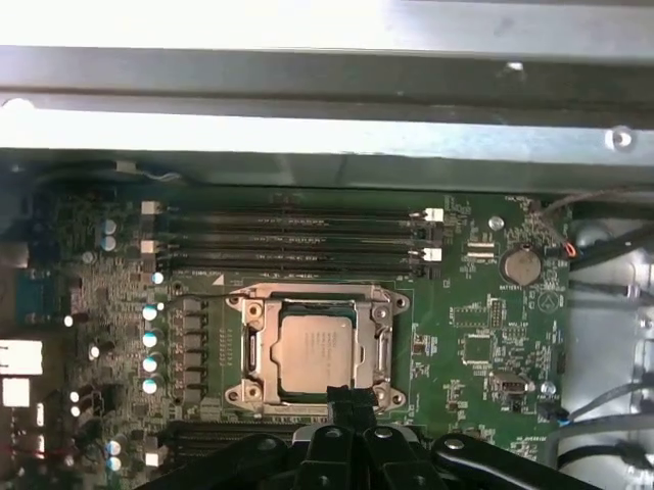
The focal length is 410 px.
- Is the spot at pixel 41,160 less than 280mm from the camera?
- Yes
- Any idea how far the spot at pixel 240,288 is from the spot at pixel 41,160, in millimetres?
- 111mm
- Guess how far the spot at pixel 166,453 is from the lens. I need it in millimetres.
- 220mm
- How far is the spot at pixel 240,288 from me, looking through this camera, in millimetres?
- 230mm
- Give me the depth of the spot at pixel 219,216. I need it in millimetres.
- 227mm
- distance the spot at pixel 219,216 and the spot at pixel 264,343
I need it in millimetres.
- 75mm
- Please tell me the depth of the spot at pixel 137,205 as seen from the camera. I need it in millimetres.
- 227mm
- Is the spot at pixel 264,343 nearer the camera than the spot at pixel 1,215, or is it the reverse?
- The spot at pixel 1,215
